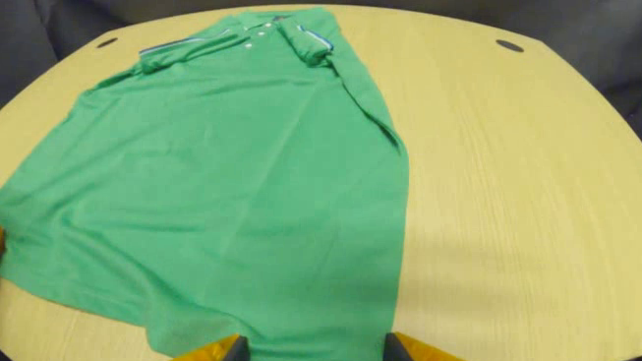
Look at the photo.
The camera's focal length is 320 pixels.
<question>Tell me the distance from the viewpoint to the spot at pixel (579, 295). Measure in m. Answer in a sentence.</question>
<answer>Seen from the camera, the spot at pixel (579, 295) lies at a depth of 0.151m.</answer>
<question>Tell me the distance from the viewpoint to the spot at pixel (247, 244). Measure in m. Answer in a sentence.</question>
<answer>Seen from the camera, the spot at pixel (247, 244) lies at a depth of 0.187m.</answer>
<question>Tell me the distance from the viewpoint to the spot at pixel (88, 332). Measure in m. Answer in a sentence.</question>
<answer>Seen from the camera, the spot at pixel (88, 332) lies at a depth of 0.136m.</answer>
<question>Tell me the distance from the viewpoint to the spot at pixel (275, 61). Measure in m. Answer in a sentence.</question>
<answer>Seen from the camera, the spot at pixel (275, 61) lies at a depth of 0.368m.</answer>
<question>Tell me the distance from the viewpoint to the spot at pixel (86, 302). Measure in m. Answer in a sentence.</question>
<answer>Seen from the camera, the spot at pixel (86, 302) lies at a depth of 0.150m.</answer>
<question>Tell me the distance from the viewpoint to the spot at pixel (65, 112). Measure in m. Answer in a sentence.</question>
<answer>Seen from the camera, the spot at pixel (65, 112) lies at a depth of 0.321m.</answer>
